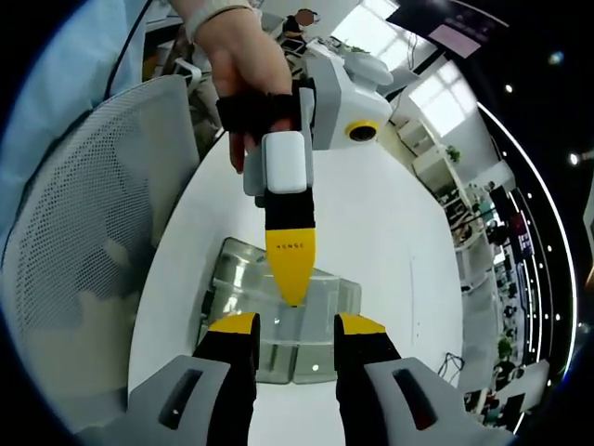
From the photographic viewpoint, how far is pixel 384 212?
509 mm

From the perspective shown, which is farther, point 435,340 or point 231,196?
point 435,340

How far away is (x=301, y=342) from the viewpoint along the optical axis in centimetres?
21.9

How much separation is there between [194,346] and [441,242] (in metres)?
0.950

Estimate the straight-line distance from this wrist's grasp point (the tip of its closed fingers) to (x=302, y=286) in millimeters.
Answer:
24

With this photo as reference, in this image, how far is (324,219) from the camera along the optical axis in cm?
37.3

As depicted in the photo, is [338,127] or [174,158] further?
[174,158]

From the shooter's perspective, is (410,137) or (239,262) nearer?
(239,262)

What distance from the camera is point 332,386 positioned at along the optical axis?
240 millimetres

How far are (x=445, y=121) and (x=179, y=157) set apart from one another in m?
5.443

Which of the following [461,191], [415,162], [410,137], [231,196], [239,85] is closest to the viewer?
[239,85]

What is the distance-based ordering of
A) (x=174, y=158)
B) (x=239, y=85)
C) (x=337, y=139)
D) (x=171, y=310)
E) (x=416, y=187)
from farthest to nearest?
1. (x=416, y=187)
2. (x=174, y=158)
3. (x=171, y=310)
4. (x=337, y=139)
5. (x=239, y=85)

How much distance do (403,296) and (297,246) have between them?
0.439 meters

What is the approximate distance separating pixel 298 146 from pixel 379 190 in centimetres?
51.3

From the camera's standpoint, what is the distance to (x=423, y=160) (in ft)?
9.848

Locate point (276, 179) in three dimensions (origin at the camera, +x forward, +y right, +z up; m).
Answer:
(0.096, -0.011, 0.024)

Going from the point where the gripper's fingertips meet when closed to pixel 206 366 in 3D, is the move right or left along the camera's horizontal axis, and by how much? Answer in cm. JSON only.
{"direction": "left", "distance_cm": 3.9}

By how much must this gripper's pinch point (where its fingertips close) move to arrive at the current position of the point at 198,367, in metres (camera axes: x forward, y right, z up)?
(-0.072, -0.042, 0.009)

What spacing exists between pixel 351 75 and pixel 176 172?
256 mm

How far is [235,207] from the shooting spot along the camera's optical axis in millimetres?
287

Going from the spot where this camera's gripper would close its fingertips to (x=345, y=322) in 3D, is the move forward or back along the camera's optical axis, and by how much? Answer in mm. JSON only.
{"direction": "back", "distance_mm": 33}

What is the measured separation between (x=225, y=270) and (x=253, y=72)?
188 mm

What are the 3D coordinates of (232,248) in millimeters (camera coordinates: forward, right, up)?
(216, -75, -25)

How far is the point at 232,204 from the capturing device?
0.937ft

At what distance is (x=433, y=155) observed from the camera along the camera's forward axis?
280.6 centimetres

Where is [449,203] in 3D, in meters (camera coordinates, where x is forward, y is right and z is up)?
(2.771, 2.763, 0.437)

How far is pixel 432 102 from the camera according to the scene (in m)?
3.078
